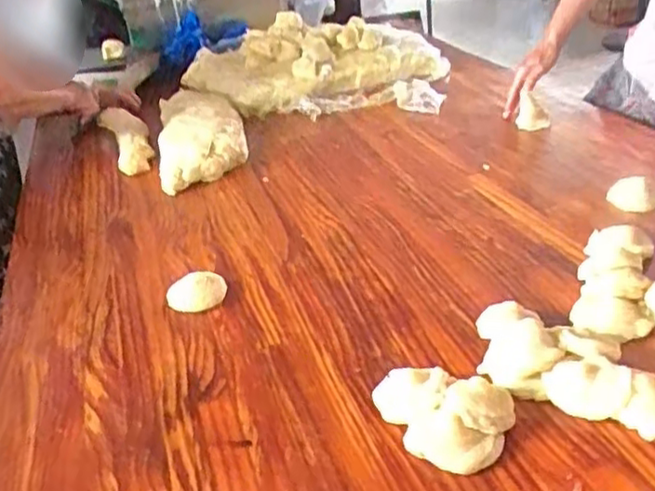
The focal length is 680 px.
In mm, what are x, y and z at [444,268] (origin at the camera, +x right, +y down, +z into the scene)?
(173, 34, 998)

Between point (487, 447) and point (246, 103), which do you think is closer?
point (487, 447)

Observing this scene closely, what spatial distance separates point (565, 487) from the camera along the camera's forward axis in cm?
63.1

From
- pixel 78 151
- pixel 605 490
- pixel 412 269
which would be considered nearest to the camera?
pixel 605 490

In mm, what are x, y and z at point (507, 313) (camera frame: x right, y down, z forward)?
(218, 83, 816)

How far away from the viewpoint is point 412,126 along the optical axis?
1491mm

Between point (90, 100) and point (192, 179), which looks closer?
point (192, 179)

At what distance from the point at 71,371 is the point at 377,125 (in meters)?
0.89

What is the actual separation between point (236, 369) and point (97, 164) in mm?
790

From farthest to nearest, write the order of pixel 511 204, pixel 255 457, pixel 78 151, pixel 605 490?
1. pixel 78 151
2. pixel 511 204
3. pixel 255 457
4. pixel 605 490

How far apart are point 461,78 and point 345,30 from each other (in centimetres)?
33.0

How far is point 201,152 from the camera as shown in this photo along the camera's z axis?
1.34m

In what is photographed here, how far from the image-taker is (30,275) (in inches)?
44.48

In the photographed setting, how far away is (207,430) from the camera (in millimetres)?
764

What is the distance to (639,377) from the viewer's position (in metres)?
0.71

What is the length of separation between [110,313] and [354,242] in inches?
15.19

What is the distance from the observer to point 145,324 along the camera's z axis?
37.20 inches

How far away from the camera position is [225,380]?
81.8 centimetres

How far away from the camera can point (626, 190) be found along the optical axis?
1.10 metres

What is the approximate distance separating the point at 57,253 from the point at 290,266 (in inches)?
17.61

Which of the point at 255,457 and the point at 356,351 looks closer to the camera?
the point at 255,457

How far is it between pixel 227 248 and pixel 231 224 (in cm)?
7.6

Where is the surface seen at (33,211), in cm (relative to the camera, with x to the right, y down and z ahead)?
(-59.3, -6.8, 136.5)
